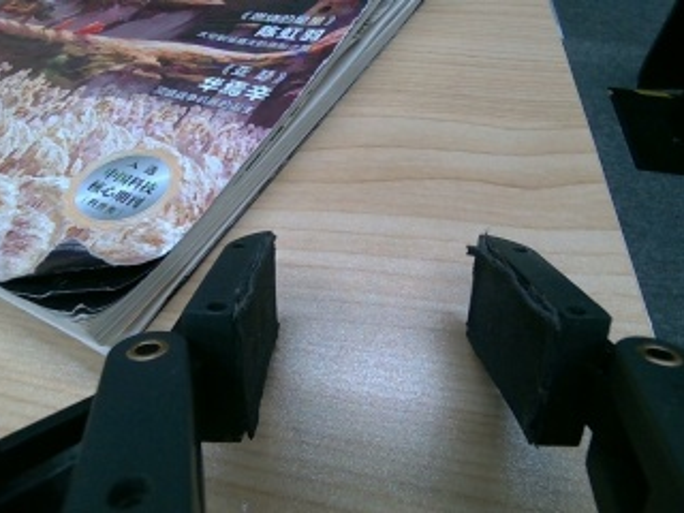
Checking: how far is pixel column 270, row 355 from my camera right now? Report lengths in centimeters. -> About 9.9cm.
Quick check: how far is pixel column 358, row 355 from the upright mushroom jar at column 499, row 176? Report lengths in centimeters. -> I don't see any upright mushroom jar in this image.
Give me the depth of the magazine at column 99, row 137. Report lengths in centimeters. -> About 13.0cm.
